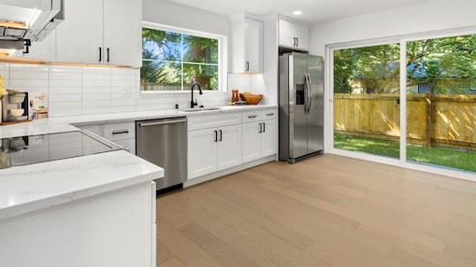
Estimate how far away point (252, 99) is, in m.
4.363
